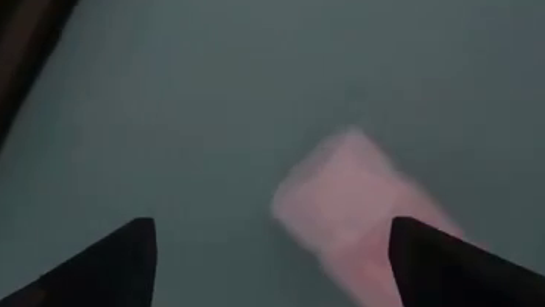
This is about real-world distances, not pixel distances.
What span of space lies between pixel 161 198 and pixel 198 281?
0.092 feet

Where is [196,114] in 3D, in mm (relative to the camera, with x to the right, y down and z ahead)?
(-23, -12, 143)

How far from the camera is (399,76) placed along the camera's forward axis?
0.508 ft

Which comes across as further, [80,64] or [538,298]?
[80,64]

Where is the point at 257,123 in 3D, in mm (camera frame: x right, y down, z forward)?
(-5, -9, 147)

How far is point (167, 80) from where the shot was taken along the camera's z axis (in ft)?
0.462

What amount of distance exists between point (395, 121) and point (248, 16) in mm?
57

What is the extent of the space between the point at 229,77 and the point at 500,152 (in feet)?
0.303

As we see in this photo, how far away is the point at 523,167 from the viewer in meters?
0.165

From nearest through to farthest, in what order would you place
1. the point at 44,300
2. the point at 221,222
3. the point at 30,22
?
the point at 44,300
the point at 30,22
the point at 221,222

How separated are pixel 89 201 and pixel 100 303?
0.237 feet

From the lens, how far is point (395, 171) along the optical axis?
0.155 meters

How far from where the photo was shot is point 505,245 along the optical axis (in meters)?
0.165

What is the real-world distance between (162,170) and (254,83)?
1.51 inches

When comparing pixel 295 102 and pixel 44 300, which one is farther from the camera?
pixel 295 102

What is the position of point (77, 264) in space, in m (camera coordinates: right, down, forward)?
(-0.033, 0.019, 0.078)

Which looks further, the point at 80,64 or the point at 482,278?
the point at 80,64

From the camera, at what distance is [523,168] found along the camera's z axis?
0.165 meters

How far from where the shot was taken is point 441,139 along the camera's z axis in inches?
6.24

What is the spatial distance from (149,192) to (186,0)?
5.8 cm

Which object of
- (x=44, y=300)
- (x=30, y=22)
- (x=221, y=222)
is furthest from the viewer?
(x=221, y=222)

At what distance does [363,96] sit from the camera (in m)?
0.153

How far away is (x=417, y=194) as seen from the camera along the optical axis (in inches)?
6.13
